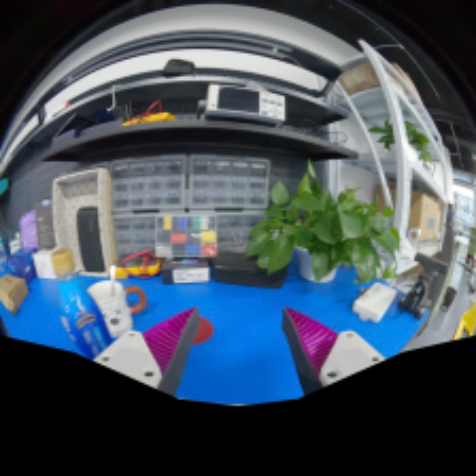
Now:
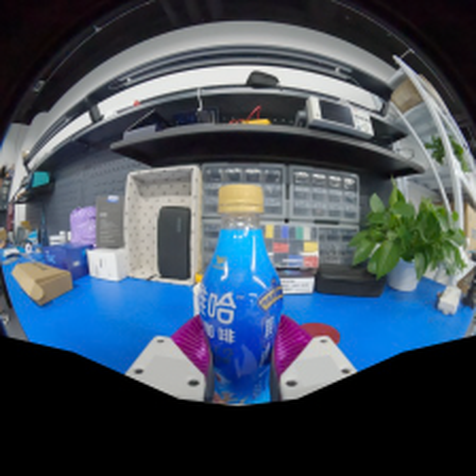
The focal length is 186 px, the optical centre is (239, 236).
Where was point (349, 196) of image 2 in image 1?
[256, 182]
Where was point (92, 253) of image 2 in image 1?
[36, 257]
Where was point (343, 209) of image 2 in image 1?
[248, 195]
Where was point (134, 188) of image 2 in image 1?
[59, 192]
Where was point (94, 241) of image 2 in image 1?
[37, 244]
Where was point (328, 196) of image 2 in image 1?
[231, 183]
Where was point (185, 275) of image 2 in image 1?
[101, 268]
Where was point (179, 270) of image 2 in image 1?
[96, 265]
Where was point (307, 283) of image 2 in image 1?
[201, 273]
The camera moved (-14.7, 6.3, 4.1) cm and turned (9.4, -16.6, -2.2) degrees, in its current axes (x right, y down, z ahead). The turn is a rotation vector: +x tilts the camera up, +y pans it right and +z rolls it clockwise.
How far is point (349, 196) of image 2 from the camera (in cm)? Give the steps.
Same point in image 1: (256, 182)
Lens distortion: too large to triangulate
Estimated depth ≈ 57.0 cm
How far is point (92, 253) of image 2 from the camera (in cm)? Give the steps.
Same point in image 1: (36, 257)
Lens distortion: too large to triangulate
Estimated depth ≈ 47.2 cm
